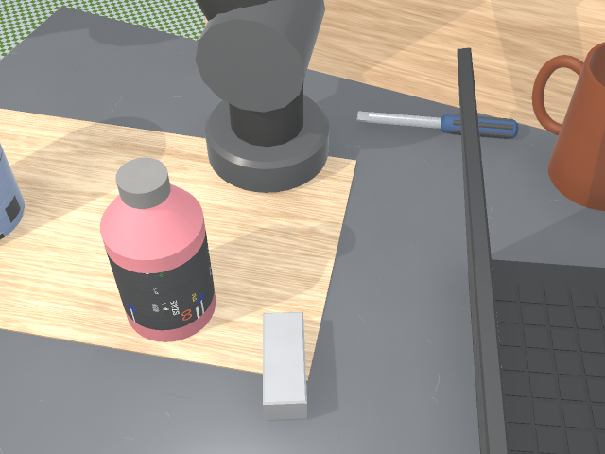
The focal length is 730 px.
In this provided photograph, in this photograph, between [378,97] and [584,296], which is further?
[378,97]

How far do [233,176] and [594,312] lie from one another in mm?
295

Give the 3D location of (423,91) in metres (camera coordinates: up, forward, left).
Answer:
(0.200, 1.074, -0.178)

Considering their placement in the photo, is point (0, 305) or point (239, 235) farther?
point (239, 235)

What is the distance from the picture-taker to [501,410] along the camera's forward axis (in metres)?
0.264

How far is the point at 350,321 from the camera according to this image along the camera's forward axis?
0.525 m

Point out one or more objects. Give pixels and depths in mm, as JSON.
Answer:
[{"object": "block", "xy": [284, 366], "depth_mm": 473}, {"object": "bottle", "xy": [159, 253], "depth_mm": 444}, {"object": "screwdriver", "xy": [446, 123], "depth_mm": 646}]

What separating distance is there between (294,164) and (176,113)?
151mm

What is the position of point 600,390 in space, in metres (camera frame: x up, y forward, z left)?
(-0.107, 0.474, -0.196)

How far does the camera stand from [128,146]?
0.643 metres

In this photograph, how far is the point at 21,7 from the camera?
6.317 feet

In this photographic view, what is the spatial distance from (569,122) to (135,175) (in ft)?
1.135

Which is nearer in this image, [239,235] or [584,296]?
[584,296]

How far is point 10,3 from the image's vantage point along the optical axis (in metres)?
1.936

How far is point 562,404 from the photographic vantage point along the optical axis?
0.467 m

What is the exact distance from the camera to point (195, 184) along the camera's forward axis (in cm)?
61.2

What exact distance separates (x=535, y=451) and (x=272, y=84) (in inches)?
11.93

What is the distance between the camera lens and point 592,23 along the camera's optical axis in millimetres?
899
